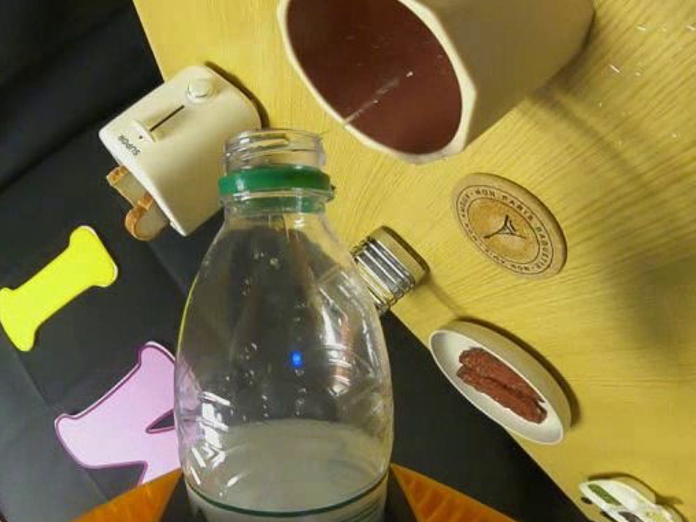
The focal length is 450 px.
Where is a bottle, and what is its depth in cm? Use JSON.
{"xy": [280, 365], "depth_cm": 10.0}
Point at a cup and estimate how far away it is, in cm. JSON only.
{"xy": [432, 25], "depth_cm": 9.1}
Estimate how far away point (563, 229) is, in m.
0.250
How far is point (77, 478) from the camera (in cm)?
69.5
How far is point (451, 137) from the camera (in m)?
0.130
